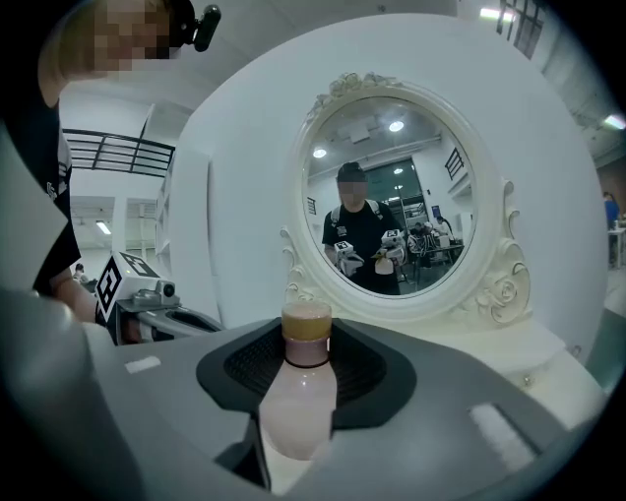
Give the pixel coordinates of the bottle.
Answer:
(299,403)

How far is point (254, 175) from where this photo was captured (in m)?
0.581

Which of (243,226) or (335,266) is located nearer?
(335,266)

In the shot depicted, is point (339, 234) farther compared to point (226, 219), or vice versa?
point (226, 219)

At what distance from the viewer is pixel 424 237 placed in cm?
30.6

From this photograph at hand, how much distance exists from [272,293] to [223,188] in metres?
0.660

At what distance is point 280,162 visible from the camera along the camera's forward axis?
49.1 cm

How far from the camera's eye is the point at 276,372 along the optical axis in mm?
81

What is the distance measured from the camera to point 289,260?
0.456m

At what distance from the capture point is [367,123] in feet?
1.092

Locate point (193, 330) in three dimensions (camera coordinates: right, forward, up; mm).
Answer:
(-122, 118, -82)

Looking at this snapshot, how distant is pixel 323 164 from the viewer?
1.358ft

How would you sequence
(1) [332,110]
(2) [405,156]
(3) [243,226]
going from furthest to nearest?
(3) [243,226] > (1) [332,110] > (2) [405,156]

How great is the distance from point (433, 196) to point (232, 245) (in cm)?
81.7

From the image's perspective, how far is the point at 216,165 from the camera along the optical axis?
81.0cm

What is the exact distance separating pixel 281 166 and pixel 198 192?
709 millimetres

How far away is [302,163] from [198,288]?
887mm

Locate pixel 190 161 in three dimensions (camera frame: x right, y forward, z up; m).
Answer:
(-0.818, 0.733, 0.588)
